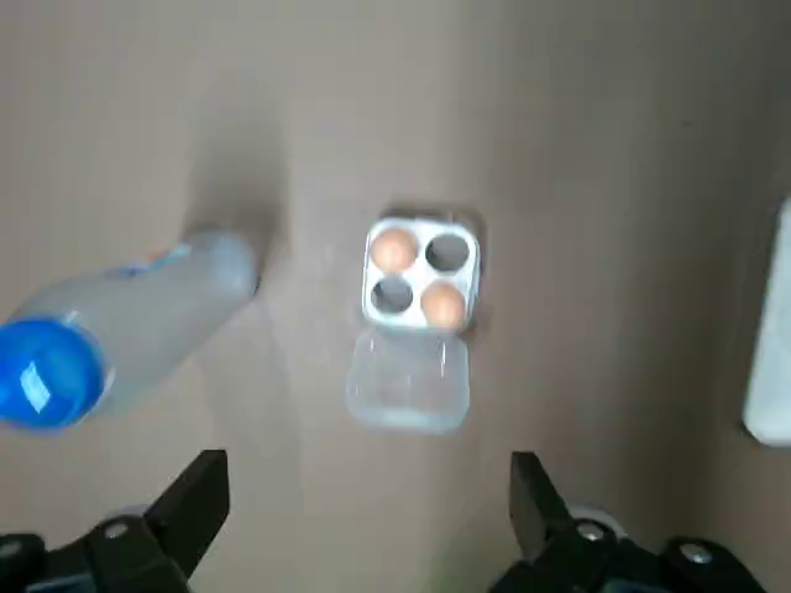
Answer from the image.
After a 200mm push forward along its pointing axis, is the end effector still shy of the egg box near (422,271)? yes
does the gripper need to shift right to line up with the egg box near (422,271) yes
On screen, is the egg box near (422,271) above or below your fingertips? above
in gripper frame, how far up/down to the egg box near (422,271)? up 43mm
